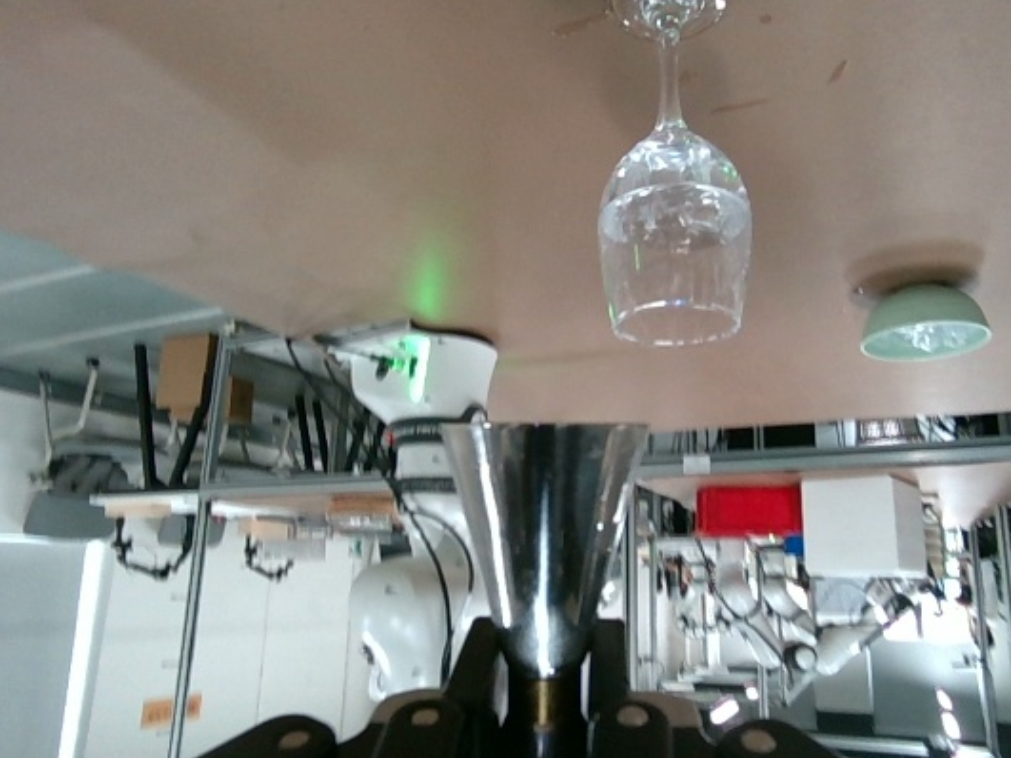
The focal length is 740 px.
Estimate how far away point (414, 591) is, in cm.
85.1
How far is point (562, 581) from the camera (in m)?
0.13
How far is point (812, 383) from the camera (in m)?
1.22
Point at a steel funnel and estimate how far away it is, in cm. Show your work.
Location: (545, 488)
Edge pixels: (541, 677), (544, 425)
Size in the image = √((544 − 541)² + (677 − 425)²) = 252 px
Physical size ≈ 4.6 cm
Depth = focal length × physical size / size in the image = 740 × 4.6 / 252 = 13.5 cm
